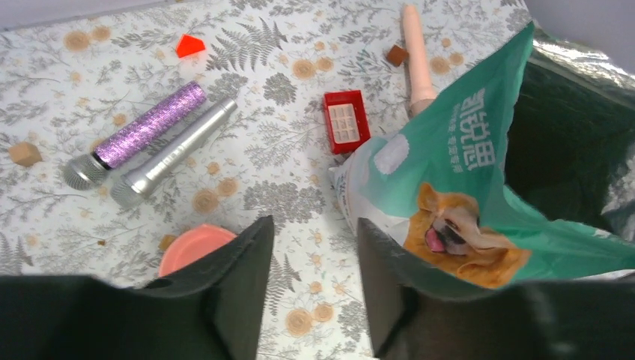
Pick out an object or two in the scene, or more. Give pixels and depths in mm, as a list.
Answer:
- peach stick (415, 52): 581 mm
- pouch (464, 172): 250 mm
- red block (347, 121): 567 mm

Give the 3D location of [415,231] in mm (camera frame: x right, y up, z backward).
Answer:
(97, -48, -326)

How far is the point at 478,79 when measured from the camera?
22.9 cm

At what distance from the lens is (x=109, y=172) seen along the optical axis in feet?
1.638

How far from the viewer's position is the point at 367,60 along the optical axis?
602 mm

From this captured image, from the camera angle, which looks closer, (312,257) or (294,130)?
(312,257)

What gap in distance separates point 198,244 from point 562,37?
801 mm

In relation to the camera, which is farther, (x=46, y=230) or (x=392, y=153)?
(x=46, y=230)

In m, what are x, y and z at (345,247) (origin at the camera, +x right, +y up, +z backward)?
(0.043, -0.103, -0.523)

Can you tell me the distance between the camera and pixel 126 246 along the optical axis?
48.4 centimetres

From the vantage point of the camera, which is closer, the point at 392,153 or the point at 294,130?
the point at 392,153

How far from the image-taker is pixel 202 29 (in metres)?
0.575

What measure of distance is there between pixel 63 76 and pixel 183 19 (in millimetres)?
219

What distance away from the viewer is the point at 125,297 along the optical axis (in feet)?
0.137

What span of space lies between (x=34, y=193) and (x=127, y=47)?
0.915 feet

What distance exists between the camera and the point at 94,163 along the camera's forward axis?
0.464 metres

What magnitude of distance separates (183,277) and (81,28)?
0.668 metres

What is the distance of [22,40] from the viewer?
533 mm
